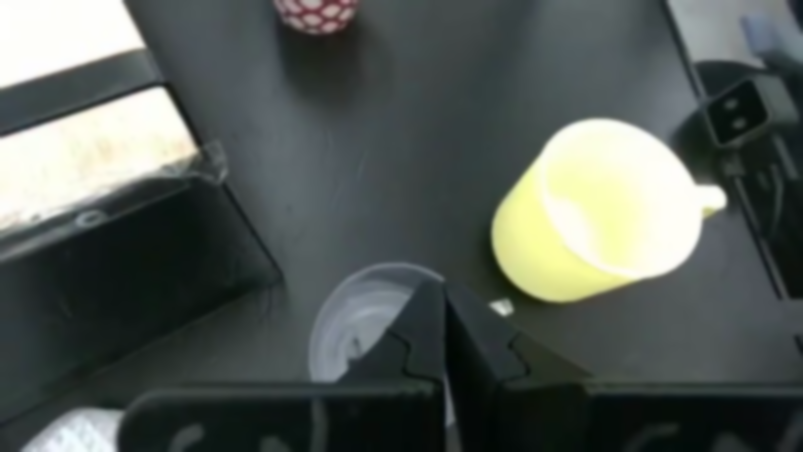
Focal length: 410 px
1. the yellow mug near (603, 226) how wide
Edge to edge, the yellow mug near (603, 226) spans 8.0 cm.
